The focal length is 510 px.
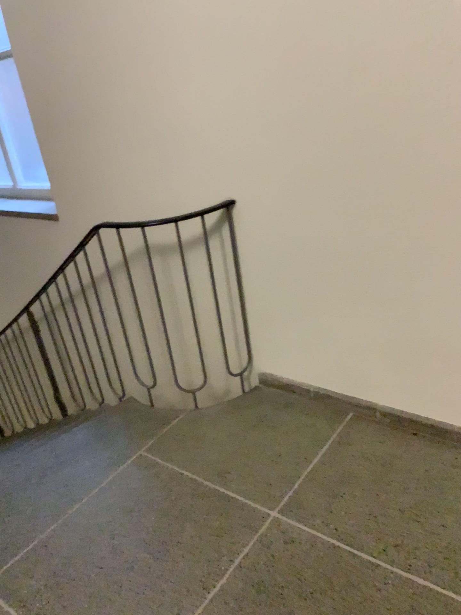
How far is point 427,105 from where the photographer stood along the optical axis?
5.12 ft

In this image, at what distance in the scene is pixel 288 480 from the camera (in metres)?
1.89

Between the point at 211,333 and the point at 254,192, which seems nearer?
the point at 254,192

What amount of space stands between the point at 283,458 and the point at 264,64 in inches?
57.9

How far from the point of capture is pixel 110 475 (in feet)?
6.75

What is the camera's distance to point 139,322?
8.59 feet

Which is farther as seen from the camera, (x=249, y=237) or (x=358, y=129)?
(x=249, y=237)

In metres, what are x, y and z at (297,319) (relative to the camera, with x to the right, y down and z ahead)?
(0.30, 0.08, 2.24)

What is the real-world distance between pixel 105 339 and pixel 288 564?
1546mm

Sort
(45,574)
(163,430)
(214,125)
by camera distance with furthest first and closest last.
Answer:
(163,430) → (214,125) → (45,574)

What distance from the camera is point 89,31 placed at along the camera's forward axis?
2297 millimetres

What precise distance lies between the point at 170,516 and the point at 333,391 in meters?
0.88

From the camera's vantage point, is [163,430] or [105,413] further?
[105,413]

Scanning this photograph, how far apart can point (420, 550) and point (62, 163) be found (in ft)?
8.14

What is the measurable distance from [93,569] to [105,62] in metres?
2.05

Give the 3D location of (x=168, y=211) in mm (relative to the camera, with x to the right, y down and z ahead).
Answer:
(-296, -430, 2477)

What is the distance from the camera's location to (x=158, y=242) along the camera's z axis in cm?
262

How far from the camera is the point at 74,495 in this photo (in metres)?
1.99

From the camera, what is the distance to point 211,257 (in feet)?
7.97

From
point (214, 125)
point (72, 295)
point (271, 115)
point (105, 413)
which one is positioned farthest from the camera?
point (72, 295)

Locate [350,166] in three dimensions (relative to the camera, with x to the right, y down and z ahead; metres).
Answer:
(0.42, -0.47, 1.80)

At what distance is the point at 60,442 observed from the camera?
7.64ft

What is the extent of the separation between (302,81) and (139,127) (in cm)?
88
